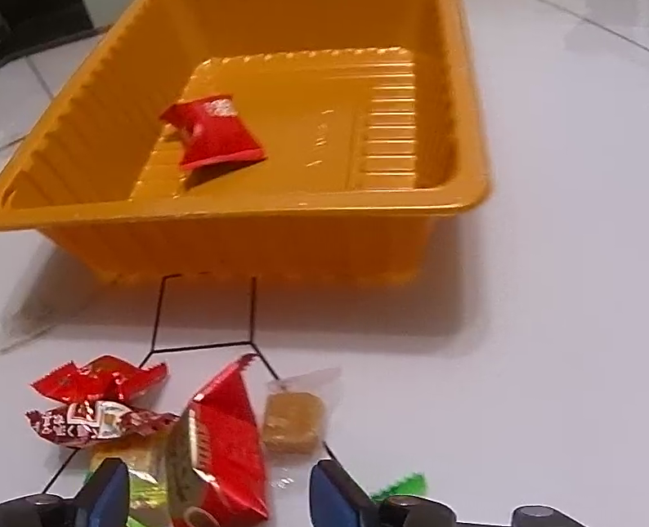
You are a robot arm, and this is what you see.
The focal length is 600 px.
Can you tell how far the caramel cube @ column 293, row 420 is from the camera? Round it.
about 21cm
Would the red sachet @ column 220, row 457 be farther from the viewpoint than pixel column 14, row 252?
no
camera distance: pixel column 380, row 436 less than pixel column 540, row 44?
yes
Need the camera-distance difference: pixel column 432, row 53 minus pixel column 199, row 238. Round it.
about 8cm
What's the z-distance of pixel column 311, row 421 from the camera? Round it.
about 21cm
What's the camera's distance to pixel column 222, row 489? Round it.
about 17cm
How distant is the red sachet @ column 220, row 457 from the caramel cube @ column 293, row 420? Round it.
about 4cm
